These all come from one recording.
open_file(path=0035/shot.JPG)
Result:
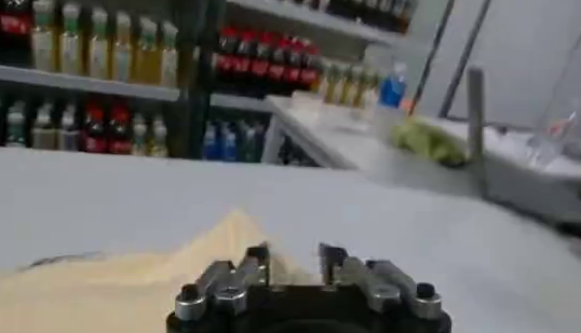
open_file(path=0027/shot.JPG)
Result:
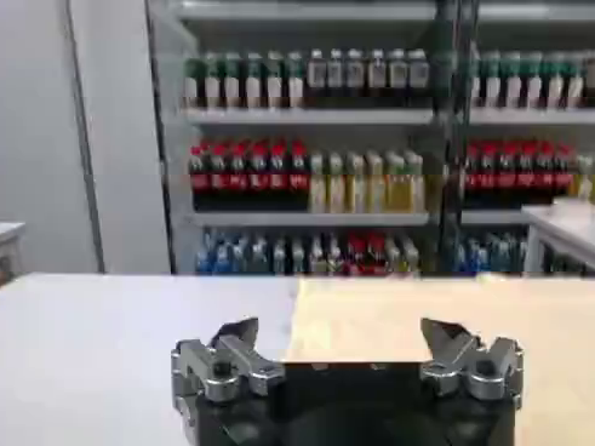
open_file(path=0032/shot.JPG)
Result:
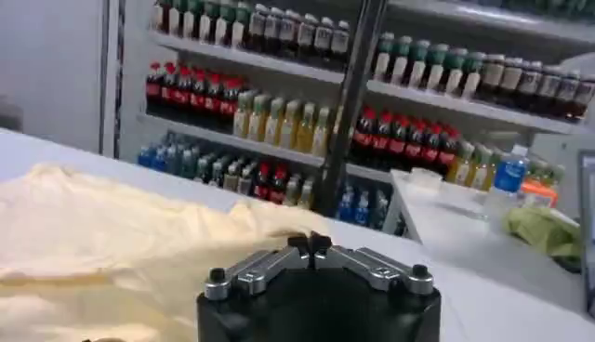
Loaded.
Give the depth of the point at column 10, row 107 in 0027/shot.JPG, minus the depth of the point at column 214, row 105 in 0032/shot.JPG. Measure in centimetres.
70 centimetres.
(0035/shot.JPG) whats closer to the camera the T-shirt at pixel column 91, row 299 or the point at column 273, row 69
The T-shirt at pixel column 91, row 299.
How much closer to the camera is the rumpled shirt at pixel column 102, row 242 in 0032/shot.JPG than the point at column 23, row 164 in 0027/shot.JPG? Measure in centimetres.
170 centimetres.
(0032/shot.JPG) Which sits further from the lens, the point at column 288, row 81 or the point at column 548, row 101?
The point at column 288, row 81.
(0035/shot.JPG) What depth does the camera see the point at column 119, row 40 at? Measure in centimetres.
107 centimetres.
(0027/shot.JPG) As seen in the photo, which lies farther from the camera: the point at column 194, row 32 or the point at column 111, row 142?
The point at column 111, row 142.
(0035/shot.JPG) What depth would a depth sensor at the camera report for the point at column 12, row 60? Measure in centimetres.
97 centimetres.
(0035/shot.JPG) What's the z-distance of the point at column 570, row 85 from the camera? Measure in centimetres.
296 centimetres.
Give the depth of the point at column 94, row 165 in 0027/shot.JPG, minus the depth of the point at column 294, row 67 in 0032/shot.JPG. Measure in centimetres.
83 centimetres.
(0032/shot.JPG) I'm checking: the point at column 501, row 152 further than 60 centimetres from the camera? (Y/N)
Y.
